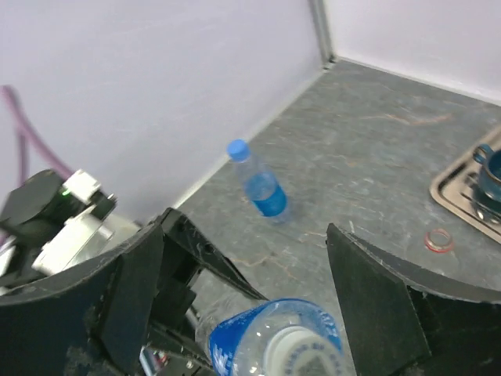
A gripper closing on the blue cap at (237, 149) needs an opening of about 3 cm.
distance from the blue cap at (237, 149) to the white cap at (296, 352) is roughly 37 cm
From the lens, the dark blue cup at (489, 158) is about 48 cm away.
Of the two, the blue cap at (237, 149) and the white cap at (296, 352), the farther is the blue cap.
